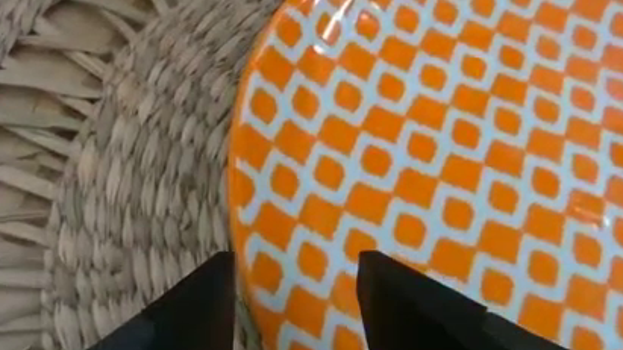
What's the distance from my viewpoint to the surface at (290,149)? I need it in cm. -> 14.2 cm
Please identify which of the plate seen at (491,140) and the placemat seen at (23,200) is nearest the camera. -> the placemat
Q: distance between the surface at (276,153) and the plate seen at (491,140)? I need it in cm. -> 7.5 cm
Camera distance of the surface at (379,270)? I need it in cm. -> 9.6 cm
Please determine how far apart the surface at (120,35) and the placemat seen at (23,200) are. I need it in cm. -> 6.9 cm
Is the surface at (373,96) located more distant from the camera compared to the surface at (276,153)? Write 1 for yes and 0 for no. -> 1
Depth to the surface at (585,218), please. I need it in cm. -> 16.4 cm
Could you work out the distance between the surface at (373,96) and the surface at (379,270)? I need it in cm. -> 8.1 cm
